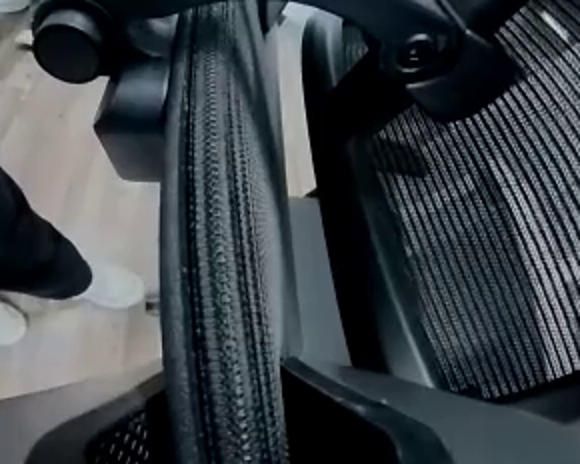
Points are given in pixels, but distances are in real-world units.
| pixel (63,301) ↔ pixel (83,197) distance | 307 mm |
| range to pixel (127,265) | 788 mm |
| 3D distance between pixel (111,293) and pixel (83,331) | 125 mm |
